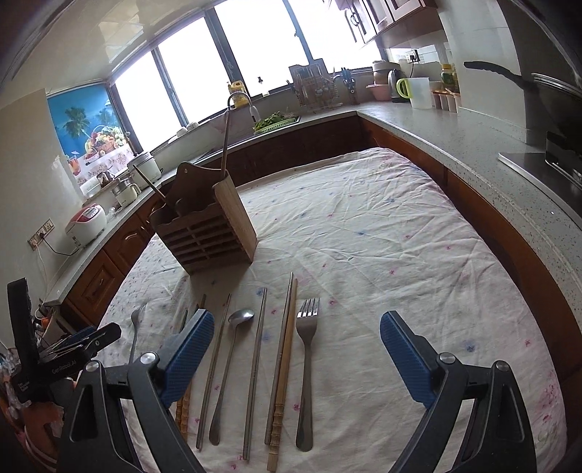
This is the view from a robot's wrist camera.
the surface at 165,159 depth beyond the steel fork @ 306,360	1.620 m
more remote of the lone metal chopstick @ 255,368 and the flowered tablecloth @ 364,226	the flowered tablecloth
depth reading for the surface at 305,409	0.166 m
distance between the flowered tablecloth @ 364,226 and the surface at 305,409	0.273 m
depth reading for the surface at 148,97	1.541 m
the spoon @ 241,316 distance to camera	0.272 m
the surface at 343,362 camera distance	0.193 m
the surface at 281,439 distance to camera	0.147 m
